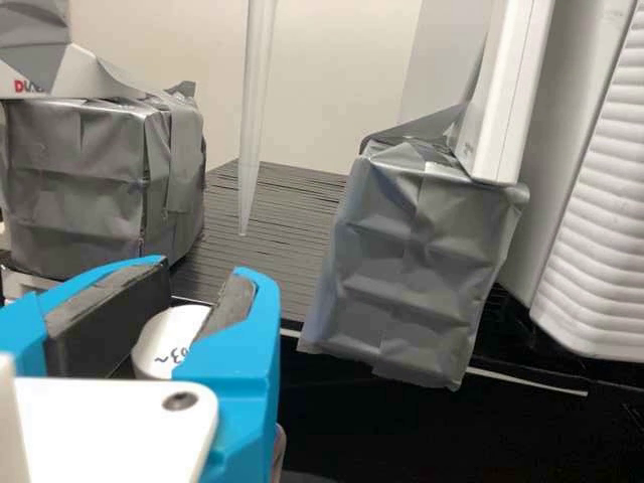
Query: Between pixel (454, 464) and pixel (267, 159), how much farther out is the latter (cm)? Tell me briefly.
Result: 48.9 cm more distance.
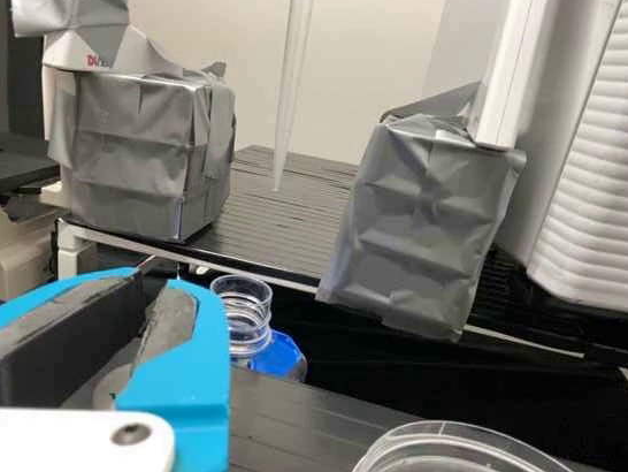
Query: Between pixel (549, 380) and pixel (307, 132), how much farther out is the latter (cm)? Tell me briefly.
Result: 31.2 cm more distance.
